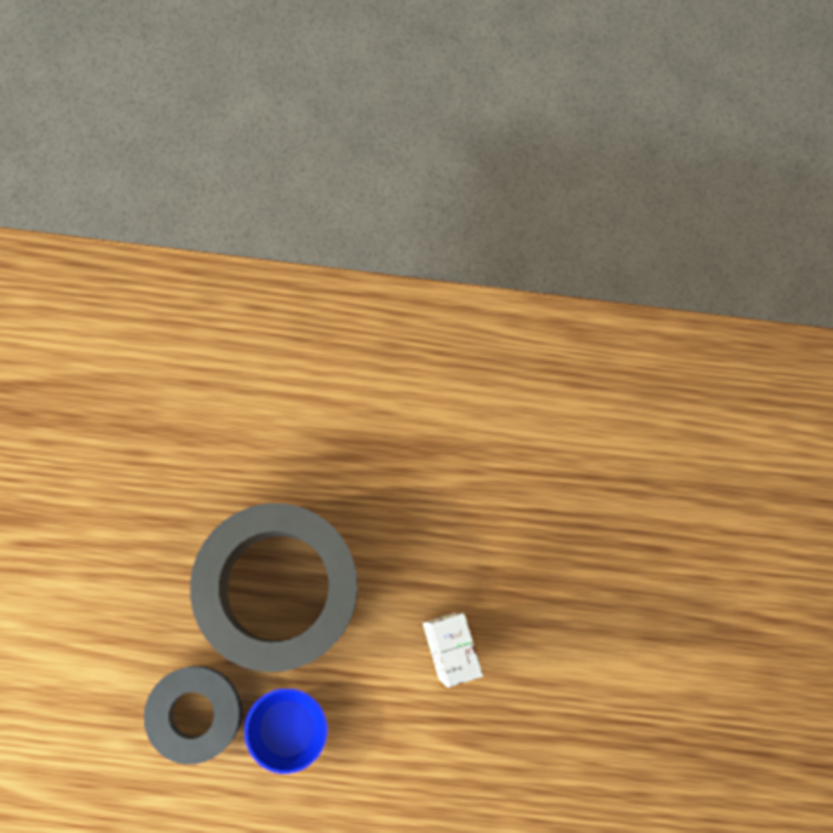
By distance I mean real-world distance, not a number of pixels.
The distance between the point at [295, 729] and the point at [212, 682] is 69 millimetres.
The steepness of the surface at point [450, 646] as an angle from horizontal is 0°.
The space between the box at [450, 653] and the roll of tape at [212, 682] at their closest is 142 millimetres.
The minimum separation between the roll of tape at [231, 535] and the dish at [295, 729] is 13 millimetres.
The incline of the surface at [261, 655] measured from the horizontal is 0°.
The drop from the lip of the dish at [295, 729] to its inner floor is 16 millimetres.
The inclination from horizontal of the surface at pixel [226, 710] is 0°.
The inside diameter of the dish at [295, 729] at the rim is 53 millimetres.
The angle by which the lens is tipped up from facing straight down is 11°.
